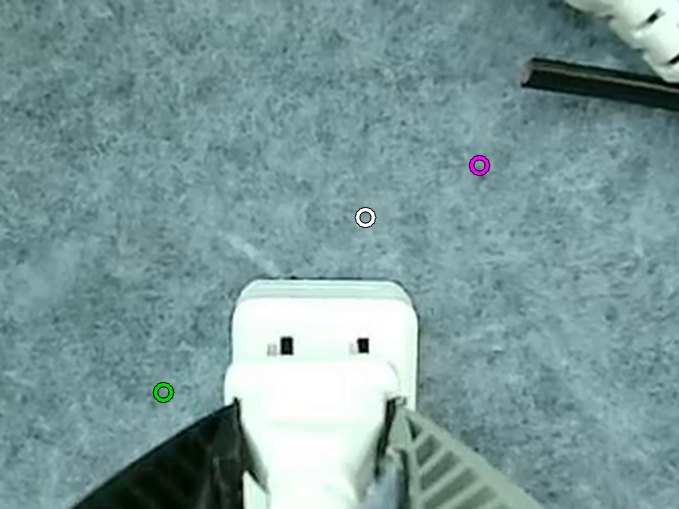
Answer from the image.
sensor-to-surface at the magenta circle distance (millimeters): 157
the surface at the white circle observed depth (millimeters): 158
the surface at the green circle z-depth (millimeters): 164
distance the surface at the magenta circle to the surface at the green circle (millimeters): 69
